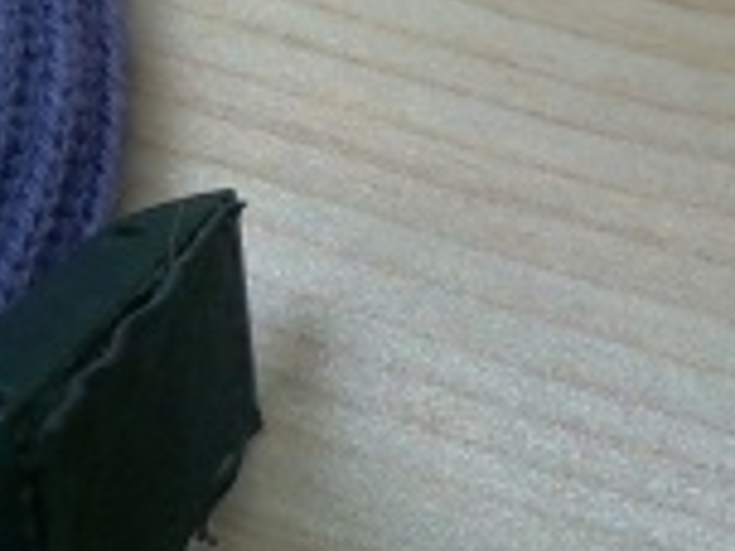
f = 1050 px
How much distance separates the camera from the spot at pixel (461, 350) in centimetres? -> Approx. 10.6 centimeters.
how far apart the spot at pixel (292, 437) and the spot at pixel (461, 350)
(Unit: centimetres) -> Approx. 1.8 centimeters.
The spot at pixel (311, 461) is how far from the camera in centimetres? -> Approx. 10.5 centimeters.
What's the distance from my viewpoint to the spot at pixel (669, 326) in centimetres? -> Approx. 10.3 centimeters.
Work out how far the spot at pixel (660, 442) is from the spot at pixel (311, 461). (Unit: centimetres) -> Approx. 3.3 centimeters.
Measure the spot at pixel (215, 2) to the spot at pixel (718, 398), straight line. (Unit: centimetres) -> Approx. 7.3 centimeters.
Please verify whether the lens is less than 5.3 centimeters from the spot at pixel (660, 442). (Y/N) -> N.
